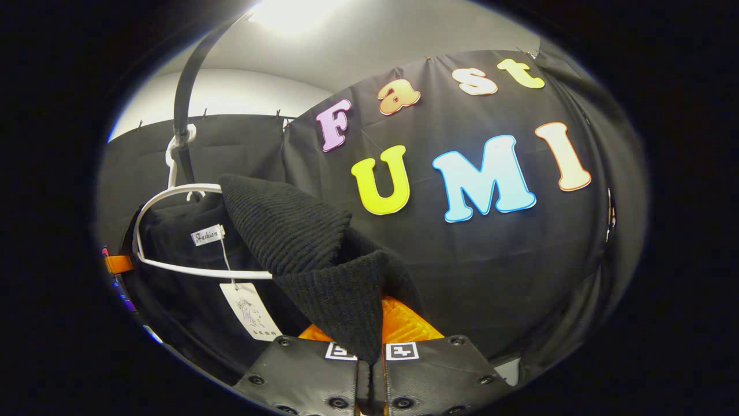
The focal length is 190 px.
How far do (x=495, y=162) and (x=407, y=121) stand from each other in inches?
17.32

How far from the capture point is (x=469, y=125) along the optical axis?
22.72 inches

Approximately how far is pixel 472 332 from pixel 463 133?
92.9 centimetres

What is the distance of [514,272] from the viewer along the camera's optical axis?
0.476m

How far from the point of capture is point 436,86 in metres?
0.635

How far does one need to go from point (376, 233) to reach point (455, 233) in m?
0.352

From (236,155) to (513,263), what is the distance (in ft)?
5.935

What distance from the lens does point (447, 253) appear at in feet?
2.104

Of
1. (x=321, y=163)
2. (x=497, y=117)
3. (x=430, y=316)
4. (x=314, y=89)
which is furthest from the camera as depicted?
(x=314, y=89)

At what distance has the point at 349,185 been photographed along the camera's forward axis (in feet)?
3.045

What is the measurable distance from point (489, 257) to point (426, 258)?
24.9cm

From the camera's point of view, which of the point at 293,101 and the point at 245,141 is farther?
the point at 293,101

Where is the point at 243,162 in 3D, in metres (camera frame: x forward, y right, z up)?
(1.156, -1.004, 0.453)

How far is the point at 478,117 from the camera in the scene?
548mm

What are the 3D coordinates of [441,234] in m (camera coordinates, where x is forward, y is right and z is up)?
(0.658, 0.264, -0.092)

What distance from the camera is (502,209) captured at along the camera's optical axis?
1.710 feet

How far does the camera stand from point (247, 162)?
1.189 m

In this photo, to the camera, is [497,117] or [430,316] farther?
[430,316]

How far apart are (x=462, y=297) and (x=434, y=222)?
36.1 cm

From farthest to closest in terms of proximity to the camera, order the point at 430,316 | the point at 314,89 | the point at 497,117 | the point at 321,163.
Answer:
the point at 314,89, the point at 321,163, the point at 430,316, the point at 497,117

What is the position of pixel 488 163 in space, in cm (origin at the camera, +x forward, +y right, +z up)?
(54.3, 41.9, 19.8)

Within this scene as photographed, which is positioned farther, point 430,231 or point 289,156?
point 289,156

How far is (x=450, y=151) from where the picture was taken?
634 millimetres
